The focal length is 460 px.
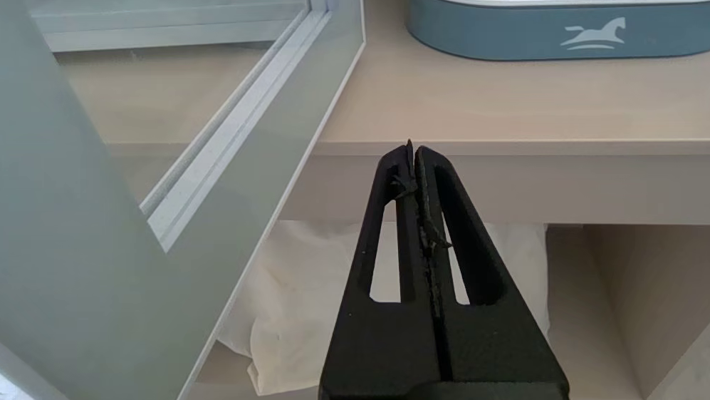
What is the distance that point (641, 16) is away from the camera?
389 mm

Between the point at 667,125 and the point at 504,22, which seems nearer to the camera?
the point at 667,125

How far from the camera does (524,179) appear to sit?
0.375 m

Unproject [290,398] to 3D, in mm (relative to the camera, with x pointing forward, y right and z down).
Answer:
(748, -104, 318)

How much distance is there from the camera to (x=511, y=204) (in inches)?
15.65

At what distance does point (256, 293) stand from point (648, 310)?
574 mm

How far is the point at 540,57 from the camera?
0.423 meters

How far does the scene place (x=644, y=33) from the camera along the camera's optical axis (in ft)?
1.309

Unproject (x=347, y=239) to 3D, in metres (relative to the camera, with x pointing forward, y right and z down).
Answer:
(0.608, -0.010, 0.051)

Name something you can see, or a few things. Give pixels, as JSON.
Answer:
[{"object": "door", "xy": [23, 179]}]

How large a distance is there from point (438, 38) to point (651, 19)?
18.9 centimetres

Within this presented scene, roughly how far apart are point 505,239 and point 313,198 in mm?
295

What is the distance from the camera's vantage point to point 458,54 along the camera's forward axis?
442mm

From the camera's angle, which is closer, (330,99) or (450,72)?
(330,99)

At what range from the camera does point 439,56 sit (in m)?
0.448

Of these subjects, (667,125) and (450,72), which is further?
(450,72)

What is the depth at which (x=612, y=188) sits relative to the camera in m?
0.376

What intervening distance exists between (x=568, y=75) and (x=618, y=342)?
1.726ft
